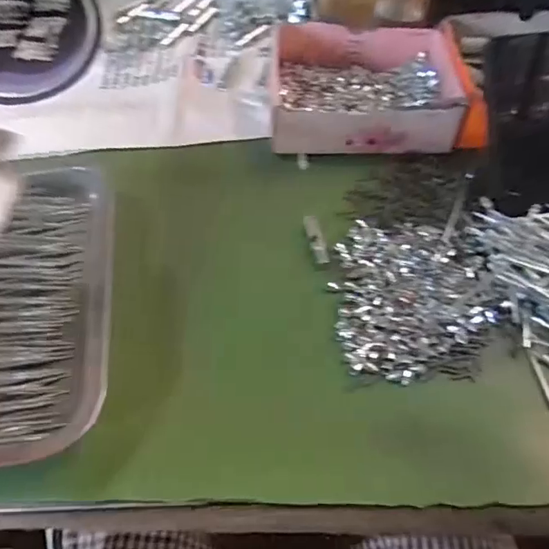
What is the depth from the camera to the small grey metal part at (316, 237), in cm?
41.6
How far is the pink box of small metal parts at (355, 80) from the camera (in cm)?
48.3
